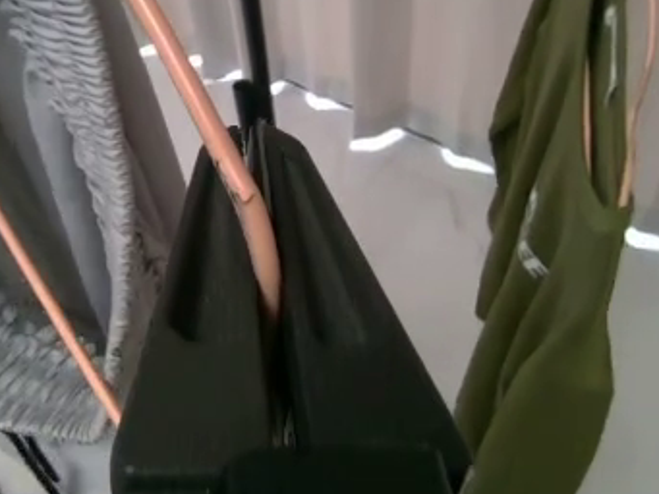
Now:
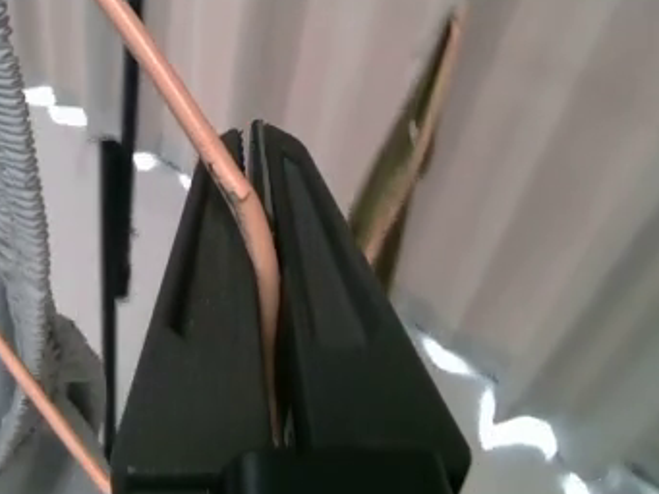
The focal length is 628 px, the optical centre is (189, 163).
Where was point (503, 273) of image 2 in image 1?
out of view
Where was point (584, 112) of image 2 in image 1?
out of view
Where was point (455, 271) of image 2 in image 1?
[641, 142]
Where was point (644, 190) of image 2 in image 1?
out of view
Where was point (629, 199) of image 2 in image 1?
out of view
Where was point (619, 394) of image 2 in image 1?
out of view
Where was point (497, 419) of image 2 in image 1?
out of view
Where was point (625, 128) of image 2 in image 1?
out of view
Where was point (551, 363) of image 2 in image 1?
out of view
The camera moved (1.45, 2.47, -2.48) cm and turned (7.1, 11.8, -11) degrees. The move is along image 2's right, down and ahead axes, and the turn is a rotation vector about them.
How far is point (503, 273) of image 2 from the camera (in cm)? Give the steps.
Same point in image 1: out of view, so can't triangulate
Estimated depth ≈ 124.9 cm
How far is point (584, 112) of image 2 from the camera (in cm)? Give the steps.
Same point in image 1: out of view, so can't triangulate
Estimated depth ≈ 102.1 cm
